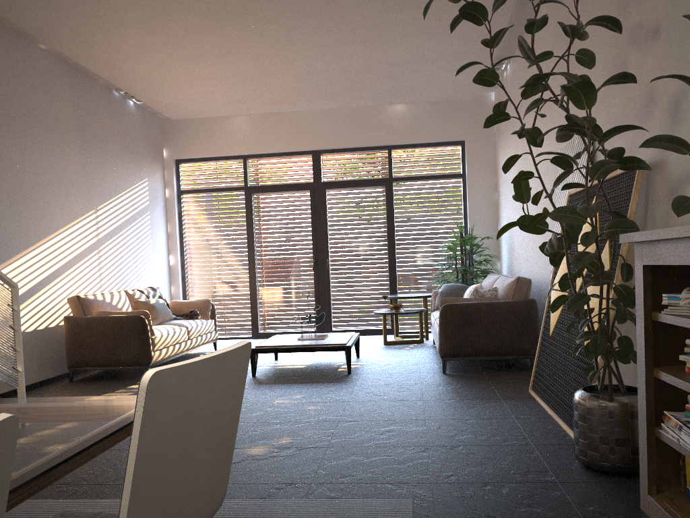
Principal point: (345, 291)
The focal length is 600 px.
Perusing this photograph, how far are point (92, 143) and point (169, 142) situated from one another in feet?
7.28

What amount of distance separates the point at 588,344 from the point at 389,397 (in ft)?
6.97

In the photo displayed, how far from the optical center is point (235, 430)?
4.75 ft

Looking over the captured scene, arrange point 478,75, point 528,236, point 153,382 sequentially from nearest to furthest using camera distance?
point 153,382, point 478,75, point 528,236

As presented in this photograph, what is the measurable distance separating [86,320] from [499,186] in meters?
5.82

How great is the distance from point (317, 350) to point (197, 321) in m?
2.37

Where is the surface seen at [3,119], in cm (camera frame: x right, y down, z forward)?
(-325, -164, 568)

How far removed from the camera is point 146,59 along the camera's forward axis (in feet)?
21.2

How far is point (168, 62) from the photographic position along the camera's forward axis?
6.59 m

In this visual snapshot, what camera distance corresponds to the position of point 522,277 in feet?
18.9

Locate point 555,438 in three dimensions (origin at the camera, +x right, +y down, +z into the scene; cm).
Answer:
(127, 88, 359)

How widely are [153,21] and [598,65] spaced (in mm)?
3905

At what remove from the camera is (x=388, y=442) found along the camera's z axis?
3.66 m

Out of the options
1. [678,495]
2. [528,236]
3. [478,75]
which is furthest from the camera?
[528,236]

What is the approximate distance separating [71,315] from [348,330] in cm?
426

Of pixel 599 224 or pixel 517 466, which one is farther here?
pixel 599 224

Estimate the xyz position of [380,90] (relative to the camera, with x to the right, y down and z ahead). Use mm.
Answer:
(473, -2697, 7981)

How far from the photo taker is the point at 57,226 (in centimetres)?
649

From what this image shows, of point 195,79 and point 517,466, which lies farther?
point 195,79

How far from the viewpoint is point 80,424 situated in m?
1.51

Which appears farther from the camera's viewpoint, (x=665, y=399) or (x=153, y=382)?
(x=665, y=399)

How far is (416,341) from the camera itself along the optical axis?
26.7ft

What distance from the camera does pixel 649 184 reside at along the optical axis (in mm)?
3347
